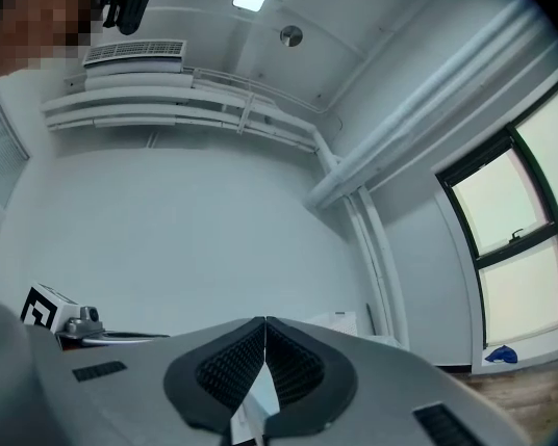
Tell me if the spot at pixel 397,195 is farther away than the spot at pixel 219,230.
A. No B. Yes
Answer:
B.
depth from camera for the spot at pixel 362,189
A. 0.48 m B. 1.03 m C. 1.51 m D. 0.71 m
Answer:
C.
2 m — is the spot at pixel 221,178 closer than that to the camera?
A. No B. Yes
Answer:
B.
